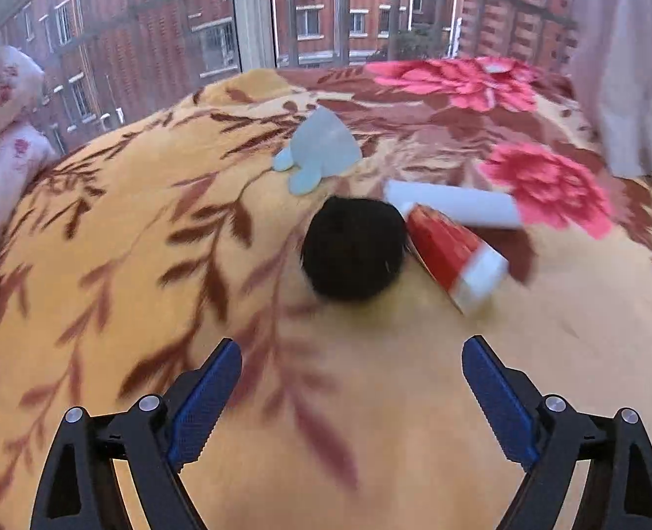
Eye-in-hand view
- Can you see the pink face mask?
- no
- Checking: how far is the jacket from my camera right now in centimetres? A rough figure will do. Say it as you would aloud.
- not in view
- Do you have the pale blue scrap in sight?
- yes
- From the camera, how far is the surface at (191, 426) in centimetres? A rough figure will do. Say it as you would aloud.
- seven centimetres
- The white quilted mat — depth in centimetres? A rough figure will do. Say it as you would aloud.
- white quilted mat not found
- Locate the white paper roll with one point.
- (452, 205)
